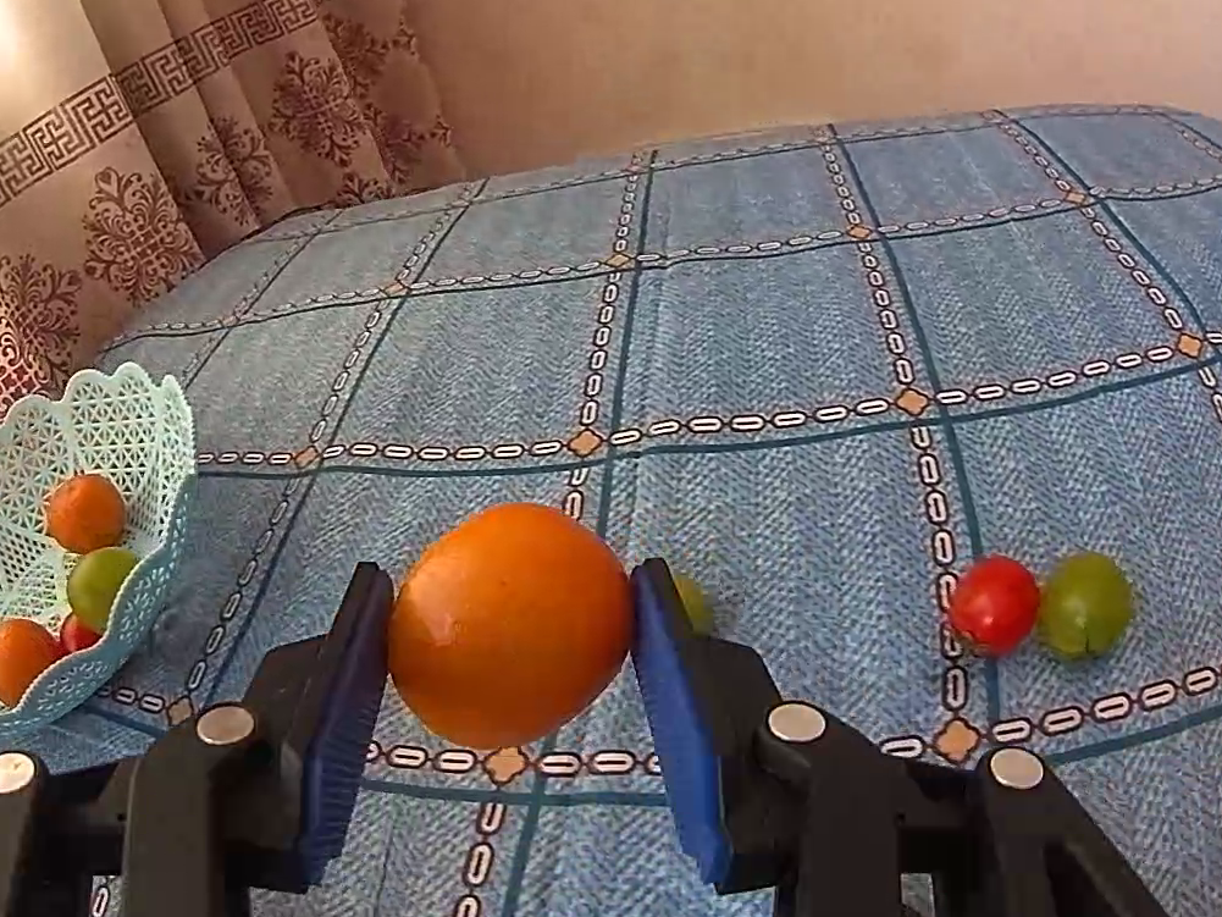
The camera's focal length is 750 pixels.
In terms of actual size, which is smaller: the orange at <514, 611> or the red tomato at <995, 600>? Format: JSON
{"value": "red tomato"}
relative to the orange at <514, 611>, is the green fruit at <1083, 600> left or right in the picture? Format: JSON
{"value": "right"}
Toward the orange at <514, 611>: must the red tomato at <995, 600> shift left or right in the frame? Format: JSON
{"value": "left"}
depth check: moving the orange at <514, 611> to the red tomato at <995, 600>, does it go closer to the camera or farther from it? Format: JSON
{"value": "farther"}
